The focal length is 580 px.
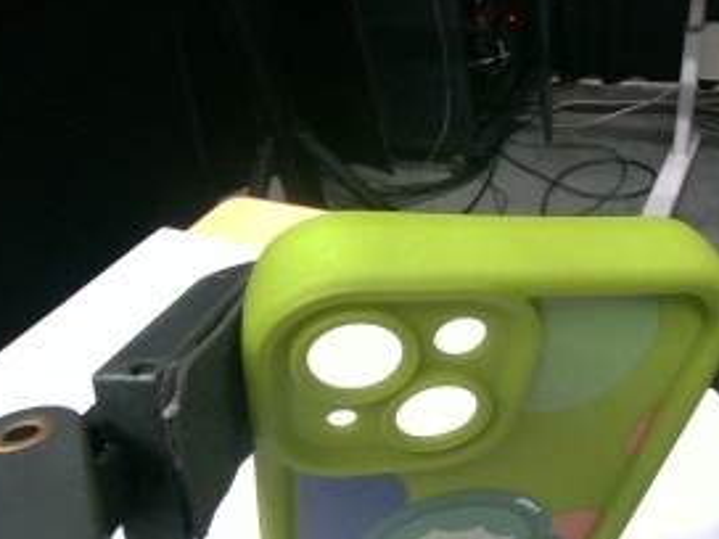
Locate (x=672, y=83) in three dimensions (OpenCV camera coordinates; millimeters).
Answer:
(1110, -664, 1898)

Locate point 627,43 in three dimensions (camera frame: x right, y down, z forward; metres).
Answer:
(0.934, -0.791, 1.884)

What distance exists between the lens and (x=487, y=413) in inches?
3.26

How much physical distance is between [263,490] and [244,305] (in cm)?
3.2

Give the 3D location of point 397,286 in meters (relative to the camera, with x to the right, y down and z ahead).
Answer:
(0.005, 0.002, 0.069)

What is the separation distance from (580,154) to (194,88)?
3.676 ft

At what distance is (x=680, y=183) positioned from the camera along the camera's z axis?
1452 millimetres

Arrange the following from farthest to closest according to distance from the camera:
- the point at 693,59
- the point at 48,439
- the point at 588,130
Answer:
the point at 588,130
the point at 693,59
the point at 48,439

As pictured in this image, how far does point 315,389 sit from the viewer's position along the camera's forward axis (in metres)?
0.080

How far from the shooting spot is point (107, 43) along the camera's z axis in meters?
1.230

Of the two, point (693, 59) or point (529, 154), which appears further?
point (529, 154)

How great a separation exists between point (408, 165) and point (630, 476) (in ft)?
5.880

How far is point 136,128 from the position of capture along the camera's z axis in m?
1.325

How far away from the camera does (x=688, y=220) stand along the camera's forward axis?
138.6 centimetres

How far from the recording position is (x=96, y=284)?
57.8cm

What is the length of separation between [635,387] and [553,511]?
0.120 ft

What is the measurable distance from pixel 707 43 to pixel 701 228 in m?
0.473

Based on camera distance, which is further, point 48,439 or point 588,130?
point 588,130

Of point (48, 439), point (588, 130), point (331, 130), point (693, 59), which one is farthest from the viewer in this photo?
point (588, 130)

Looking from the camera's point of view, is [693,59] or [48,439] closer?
[48,439]

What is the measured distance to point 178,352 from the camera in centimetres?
7.1

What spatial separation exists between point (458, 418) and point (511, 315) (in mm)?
20

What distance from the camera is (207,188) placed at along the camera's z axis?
5.070 ft
